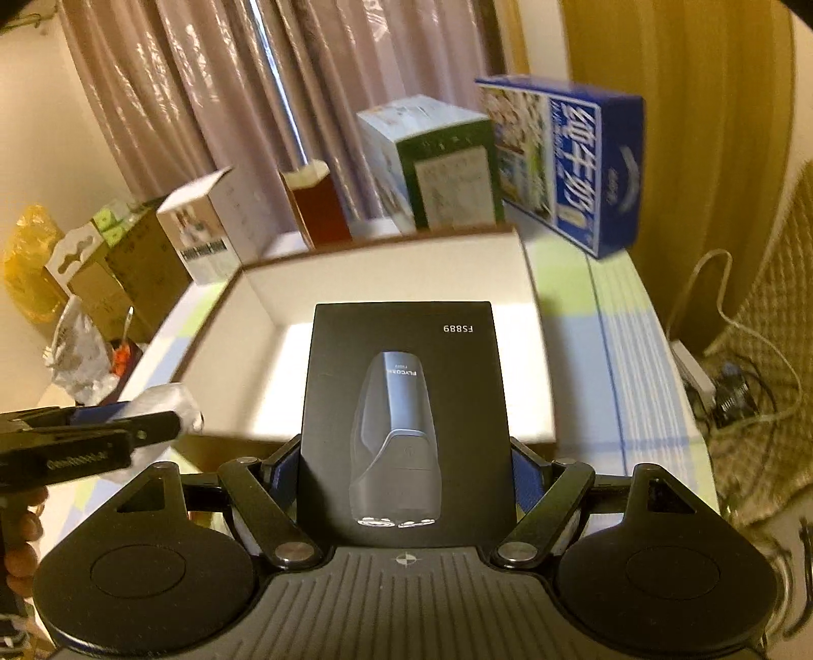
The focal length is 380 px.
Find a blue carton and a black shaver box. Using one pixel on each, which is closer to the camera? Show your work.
Blue carton: pixel (568, 143), depth ≈ 39.8 cm
Black shaver box: pixel (405, 461), depth ≈ 11.3 cm
Depths: 11.3 < 39.8
Closer: black shaver box
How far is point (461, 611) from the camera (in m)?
0.044
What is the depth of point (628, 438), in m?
0.302
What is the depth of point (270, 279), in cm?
45.1
